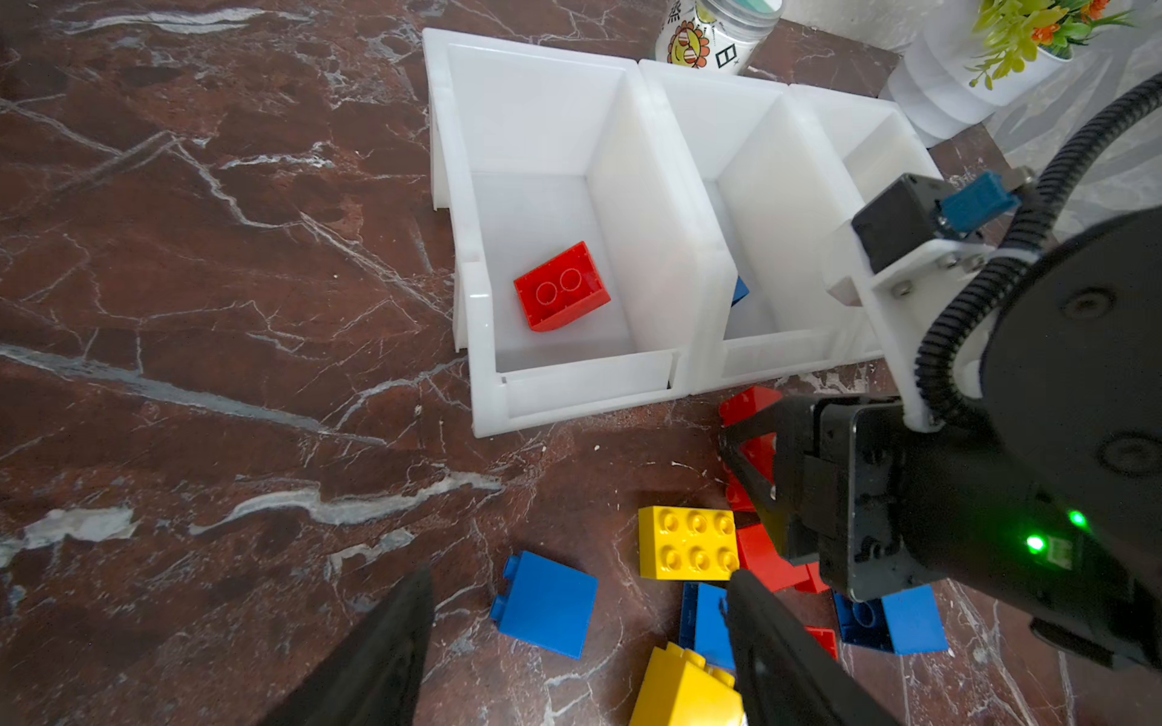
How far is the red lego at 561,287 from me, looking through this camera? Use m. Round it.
0.23 m.
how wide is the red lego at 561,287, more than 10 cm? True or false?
False.
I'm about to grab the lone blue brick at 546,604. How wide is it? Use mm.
41 mm.
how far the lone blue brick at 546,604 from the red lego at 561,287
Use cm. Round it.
15 cm.
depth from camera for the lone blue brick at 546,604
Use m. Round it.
0.18 m.
